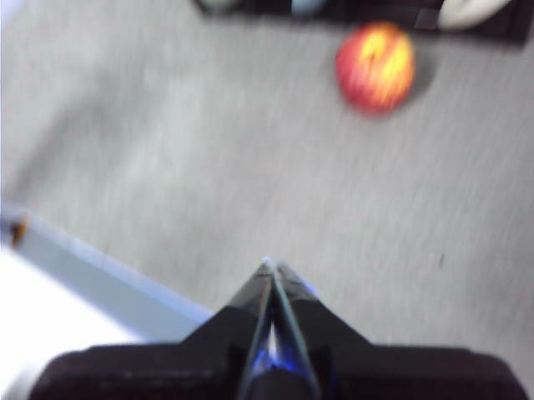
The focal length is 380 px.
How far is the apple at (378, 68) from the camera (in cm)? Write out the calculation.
True size: about 7.1 cm
Opposite edges: (335, 68), (415, 68)
Size in pixels = 415 - 335 = 80 px
Depth = focal length * true size / size in pixels = 380 * 7.1 / 80 = 33.7 cm
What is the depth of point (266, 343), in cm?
11.0
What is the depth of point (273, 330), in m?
0.12
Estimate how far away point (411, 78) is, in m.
0.35
